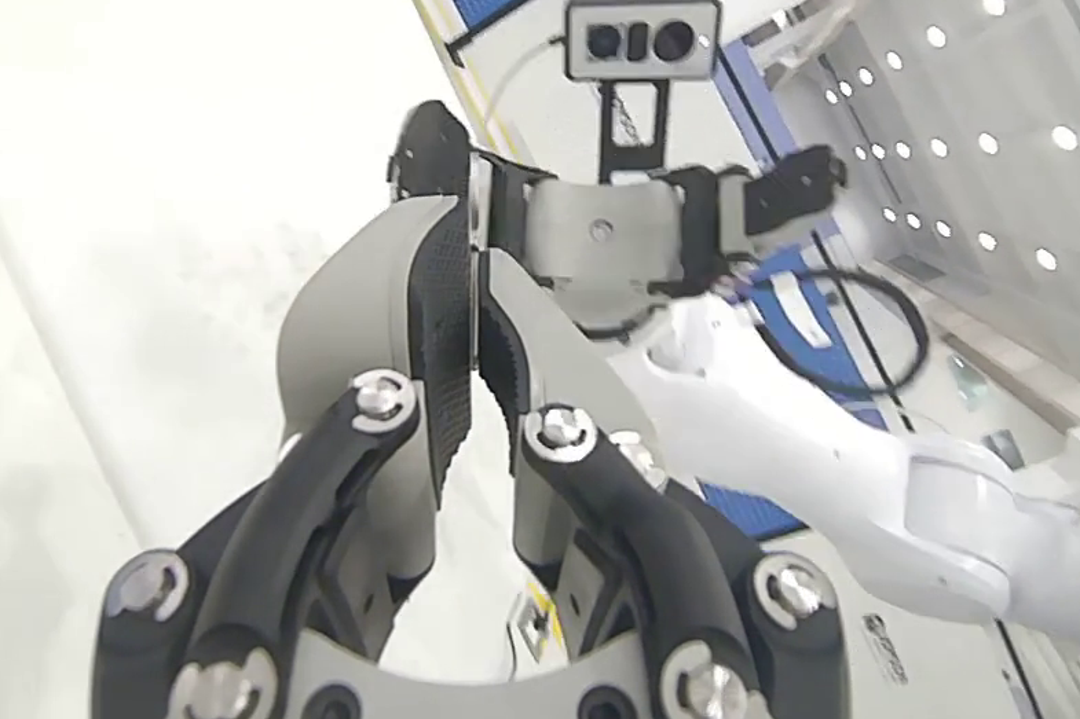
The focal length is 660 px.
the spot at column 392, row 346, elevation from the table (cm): 17.2
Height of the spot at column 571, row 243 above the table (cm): 17.0
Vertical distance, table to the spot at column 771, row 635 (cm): 21.0
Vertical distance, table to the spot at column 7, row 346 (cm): 0.0
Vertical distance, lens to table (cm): 22.4
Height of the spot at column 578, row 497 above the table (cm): 19.5
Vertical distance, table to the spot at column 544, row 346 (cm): 18.9
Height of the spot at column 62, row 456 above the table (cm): 0.0
